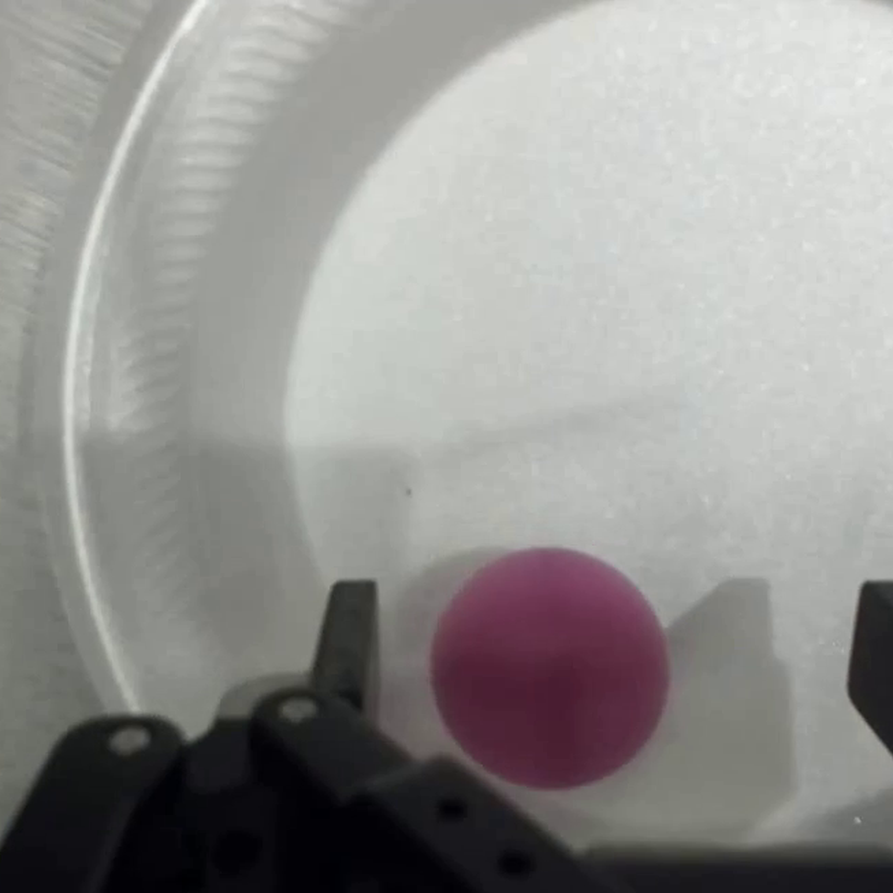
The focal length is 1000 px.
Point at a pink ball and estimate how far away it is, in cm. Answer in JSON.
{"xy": [547, 657], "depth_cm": 16.2}
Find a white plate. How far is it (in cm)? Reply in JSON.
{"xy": [754, 294], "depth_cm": 18.3}
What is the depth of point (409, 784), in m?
0.097
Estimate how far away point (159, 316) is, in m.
0.163
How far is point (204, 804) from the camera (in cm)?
11.2
